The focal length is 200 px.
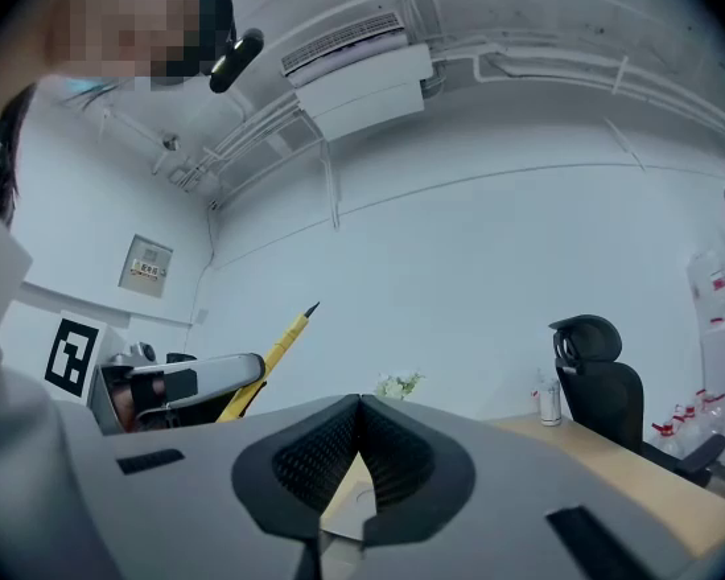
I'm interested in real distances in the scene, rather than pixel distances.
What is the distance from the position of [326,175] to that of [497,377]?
70.55 inches

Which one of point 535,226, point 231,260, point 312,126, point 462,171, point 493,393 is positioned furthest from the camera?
point 231,260

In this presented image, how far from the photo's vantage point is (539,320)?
0.760 meters

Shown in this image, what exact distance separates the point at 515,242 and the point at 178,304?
281.7cm

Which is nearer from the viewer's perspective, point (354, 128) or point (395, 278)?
point (395, 278)

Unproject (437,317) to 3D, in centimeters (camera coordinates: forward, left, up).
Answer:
(96.4, -38.0, -13.8)

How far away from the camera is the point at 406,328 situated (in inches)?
39.84

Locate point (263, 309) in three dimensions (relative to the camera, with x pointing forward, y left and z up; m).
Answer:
(1.467, 0.774, -0.150)

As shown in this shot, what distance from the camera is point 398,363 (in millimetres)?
975

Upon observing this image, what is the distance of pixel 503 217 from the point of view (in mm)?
960

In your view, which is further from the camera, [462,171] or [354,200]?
[354,200]

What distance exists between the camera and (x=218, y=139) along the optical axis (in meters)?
1.465

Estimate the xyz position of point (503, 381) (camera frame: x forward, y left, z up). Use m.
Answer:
(0.755, -0.654, -0.417)

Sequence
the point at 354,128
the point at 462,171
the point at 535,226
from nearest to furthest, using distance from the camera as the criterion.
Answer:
the point at 535,226, the point at 462,171, the point at 354,128

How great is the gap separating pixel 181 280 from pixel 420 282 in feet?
7.578

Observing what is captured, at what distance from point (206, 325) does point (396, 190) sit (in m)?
2.208

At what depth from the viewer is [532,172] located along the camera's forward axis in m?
0.944

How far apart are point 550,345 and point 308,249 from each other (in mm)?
1580

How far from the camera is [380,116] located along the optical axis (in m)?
1.276

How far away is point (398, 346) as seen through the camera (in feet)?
3.284

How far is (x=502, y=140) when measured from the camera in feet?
3.552

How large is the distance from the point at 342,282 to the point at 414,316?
492 millimetres

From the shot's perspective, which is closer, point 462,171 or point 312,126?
point 462,171
